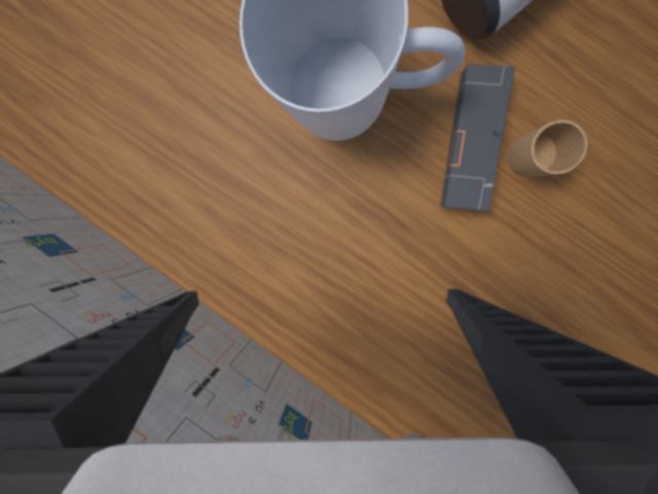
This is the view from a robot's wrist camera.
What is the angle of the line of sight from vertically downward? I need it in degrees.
10 degrees.
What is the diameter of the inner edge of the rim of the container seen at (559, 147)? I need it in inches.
1.2 inches.
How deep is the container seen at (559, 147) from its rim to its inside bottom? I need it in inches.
1.1 inches.
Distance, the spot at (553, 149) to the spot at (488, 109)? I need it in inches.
2.2 inches.
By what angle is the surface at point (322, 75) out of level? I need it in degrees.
0 degrees.
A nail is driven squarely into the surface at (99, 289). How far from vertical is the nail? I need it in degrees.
90 degrees.
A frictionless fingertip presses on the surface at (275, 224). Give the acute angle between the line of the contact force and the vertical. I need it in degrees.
0 degrees.
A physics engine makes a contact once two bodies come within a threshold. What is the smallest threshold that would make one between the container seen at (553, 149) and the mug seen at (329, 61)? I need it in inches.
2.5 inches.
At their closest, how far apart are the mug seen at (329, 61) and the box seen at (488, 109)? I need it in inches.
0.9 inches.
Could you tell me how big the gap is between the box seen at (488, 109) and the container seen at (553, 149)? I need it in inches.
0.4 inches.
